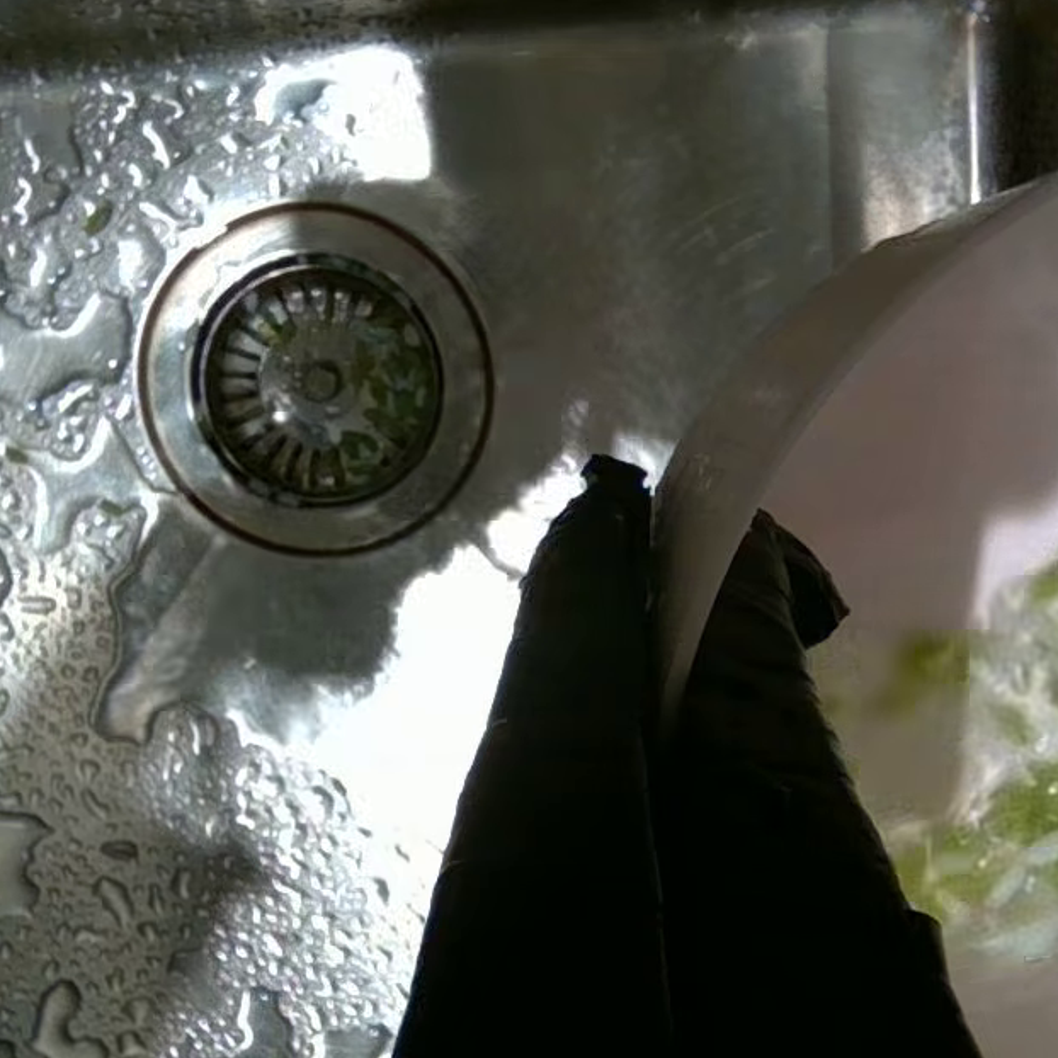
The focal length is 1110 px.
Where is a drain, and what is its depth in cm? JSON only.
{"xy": [310, 344], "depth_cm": 38.5}
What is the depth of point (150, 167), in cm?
36.0
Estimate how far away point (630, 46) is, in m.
0.369
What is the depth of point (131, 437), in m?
0.384
